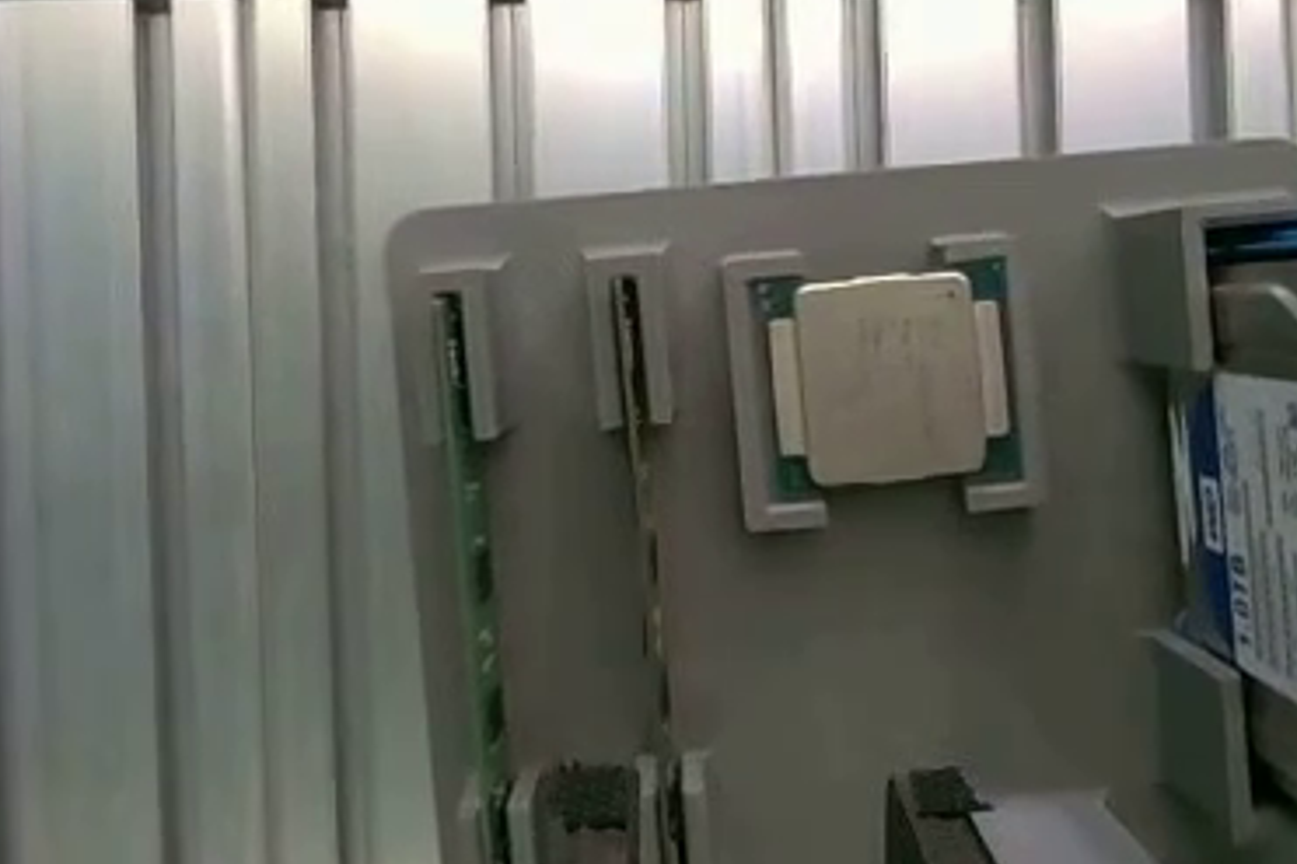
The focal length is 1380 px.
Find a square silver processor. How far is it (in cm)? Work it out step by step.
Position in the image: (889, 344)
Edges: (883, 276), (900, 482)
Apparent span = √((900 - 883)² + (482 - 276)²) = 207 px
Physical span ≈ 4.3 cm
Depth = focal length · physical span / apparent span = 1380 · 4.3 / 207 = 28.7 cm
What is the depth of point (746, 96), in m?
0.312
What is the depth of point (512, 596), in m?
0.301
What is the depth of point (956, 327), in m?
0.291
